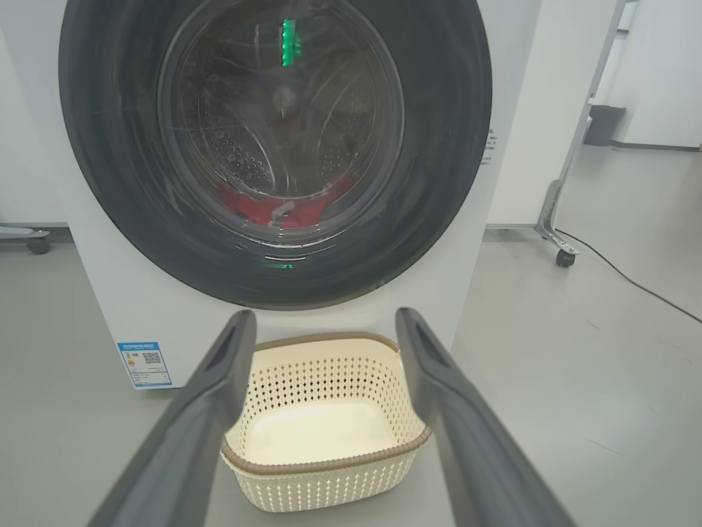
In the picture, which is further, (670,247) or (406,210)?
(670,247)

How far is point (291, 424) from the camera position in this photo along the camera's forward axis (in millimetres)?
527

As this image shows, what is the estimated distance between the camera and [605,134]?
1.879m

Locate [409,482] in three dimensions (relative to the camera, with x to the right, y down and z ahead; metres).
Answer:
(0.079, 0.295, 0.490)

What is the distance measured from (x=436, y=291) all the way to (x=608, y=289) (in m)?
0.691

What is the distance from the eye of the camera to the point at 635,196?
1.463 meters

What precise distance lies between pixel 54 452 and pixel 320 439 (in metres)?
0.368

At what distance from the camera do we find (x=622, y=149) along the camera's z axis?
1.951m

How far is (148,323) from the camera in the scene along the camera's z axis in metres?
0.454

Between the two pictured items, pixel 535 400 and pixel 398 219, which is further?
pixel 535 400

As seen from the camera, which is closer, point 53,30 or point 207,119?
point 53,30

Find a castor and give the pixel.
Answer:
(566,258)

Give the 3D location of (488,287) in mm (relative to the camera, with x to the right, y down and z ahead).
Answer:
(329, 57, 888)

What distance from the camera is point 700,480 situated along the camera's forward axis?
53.3 centimetres

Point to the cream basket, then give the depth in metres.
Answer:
(327, 484), 0.392 metres

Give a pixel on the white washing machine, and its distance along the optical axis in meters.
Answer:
(461,230), 0.440 meters

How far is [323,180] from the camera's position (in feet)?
1.485

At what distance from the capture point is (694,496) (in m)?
0.512

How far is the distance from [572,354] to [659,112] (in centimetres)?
180.7

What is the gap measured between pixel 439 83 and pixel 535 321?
0.632 metres
